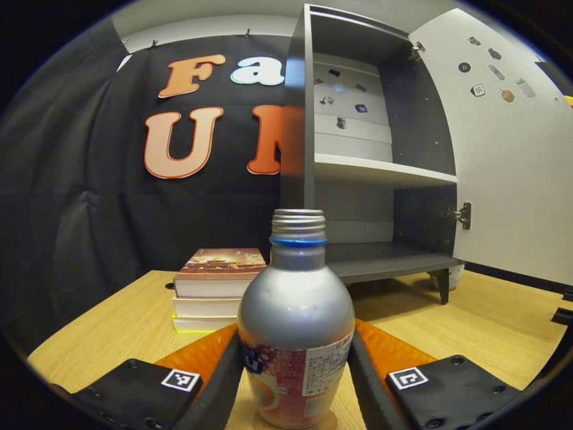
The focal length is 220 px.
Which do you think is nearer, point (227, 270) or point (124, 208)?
point (227, 270)

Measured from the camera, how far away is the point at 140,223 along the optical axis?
0.69 metres

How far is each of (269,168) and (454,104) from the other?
590mm

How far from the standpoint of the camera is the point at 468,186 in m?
0.32

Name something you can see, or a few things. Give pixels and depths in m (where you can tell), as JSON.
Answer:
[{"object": "bottle", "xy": [295, 330], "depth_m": 0.082}, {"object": "cabinet", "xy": [370, 175]}, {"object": "wooden table", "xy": [485, 330]}]

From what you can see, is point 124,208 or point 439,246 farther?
point 124,208

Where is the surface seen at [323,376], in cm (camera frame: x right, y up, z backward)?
(1.9, -9.9, -8.5)

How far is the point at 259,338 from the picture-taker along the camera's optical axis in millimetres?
86

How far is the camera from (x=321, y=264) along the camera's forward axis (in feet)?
0.34

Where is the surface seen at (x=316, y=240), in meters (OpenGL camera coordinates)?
(0.014, -0.013, -0.100)

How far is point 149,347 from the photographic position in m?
0.23

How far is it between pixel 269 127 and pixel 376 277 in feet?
2.03

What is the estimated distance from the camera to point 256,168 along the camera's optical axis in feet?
2.27

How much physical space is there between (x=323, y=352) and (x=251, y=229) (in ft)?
2.11

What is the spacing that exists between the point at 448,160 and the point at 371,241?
34.3 centimetres

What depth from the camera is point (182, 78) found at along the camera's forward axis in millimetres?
655

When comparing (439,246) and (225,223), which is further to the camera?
(225,223)

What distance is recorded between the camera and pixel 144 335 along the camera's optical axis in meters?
0.26
